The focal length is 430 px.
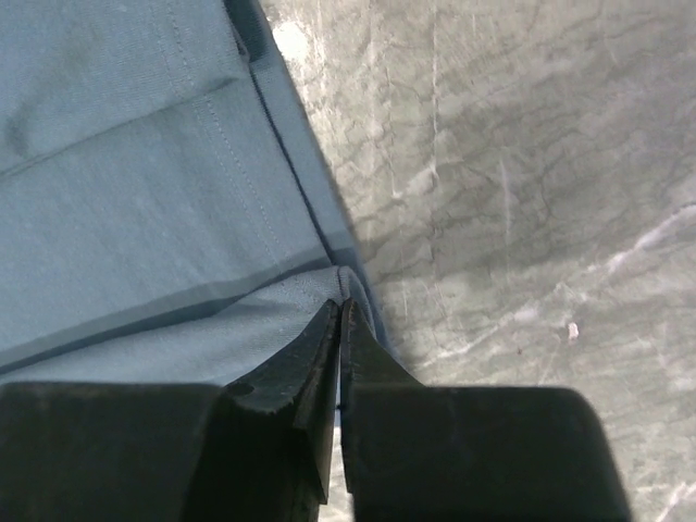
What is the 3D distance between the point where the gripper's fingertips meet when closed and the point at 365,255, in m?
0.022

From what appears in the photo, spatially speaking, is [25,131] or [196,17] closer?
[196,17]

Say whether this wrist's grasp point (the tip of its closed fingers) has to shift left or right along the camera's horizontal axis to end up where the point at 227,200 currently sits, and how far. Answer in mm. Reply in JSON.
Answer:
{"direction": "left", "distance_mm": 40}

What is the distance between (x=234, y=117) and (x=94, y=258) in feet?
0.282

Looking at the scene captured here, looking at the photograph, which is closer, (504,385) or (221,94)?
(221,94)

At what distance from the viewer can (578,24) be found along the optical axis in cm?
11.2

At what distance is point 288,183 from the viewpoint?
142mm

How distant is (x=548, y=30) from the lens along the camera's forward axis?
11.4 centimetres

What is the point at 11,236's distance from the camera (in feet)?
0.549

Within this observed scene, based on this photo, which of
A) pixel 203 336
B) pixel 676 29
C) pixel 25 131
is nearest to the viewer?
pixel 676 29

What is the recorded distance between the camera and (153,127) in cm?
13.8

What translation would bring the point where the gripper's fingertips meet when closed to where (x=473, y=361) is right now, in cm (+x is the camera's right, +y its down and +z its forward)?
(5.3, 2.3, 2.5)

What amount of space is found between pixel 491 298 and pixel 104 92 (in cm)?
14.4

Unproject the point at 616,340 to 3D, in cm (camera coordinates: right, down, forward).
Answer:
(9.8, 3.1, 16.1)

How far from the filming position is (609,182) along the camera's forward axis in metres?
0.132

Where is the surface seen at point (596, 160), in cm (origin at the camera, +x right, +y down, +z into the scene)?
(7.3, -3.0, 12.9)

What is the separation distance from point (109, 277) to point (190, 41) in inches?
4.03

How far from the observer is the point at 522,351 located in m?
0.168

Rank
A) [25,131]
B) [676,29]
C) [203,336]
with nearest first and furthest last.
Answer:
[676,29] → [25,131] → [203,336]

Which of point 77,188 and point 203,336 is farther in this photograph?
point 203,336

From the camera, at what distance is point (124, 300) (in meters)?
0.177

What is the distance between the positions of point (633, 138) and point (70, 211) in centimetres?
19.2

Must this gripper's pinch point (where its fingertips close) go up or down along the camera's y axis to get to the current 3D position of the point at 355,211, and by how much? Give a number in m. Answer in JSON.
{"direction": "up", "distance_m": 0.035}

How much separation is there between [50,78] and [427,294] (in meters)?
0.140

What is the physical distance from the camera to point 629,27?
4.38 inches

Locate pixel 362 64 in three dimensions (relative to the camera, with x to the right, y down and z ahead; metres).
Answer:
(0.002, -0.056, 0.123)

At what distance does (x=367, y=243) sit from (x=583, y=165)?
73 mm
